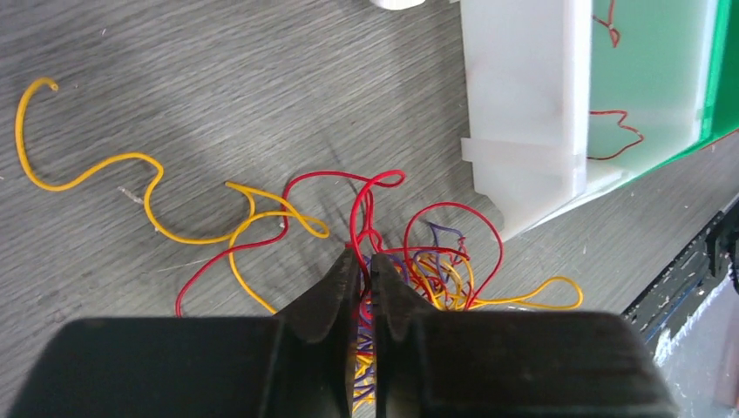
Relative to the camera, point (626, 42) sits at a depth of 9.1 in.
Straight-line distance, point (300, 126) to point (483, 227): 5.9 in.
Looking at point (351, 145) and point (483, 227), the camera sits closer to point (351, 145).
